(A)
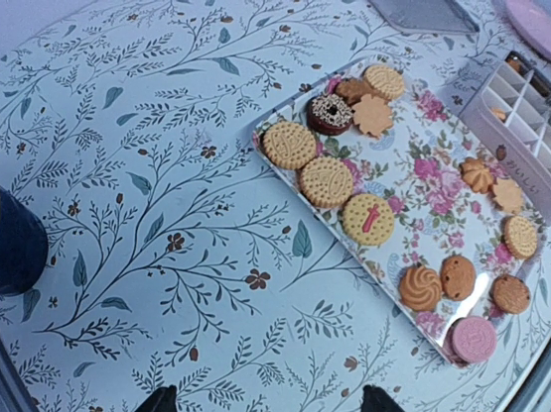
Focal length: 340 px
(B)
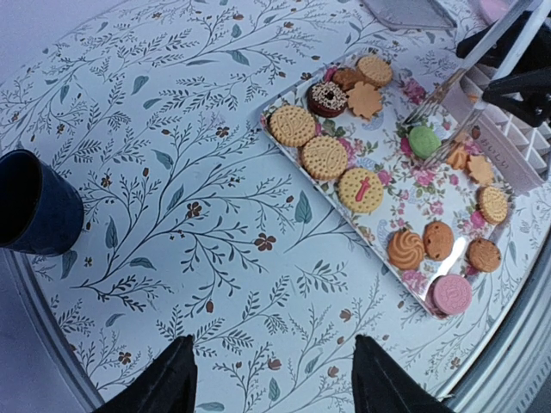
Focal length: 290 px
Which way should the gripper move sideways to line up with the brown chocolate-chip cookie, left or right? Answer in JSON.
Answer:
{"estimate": "right"}
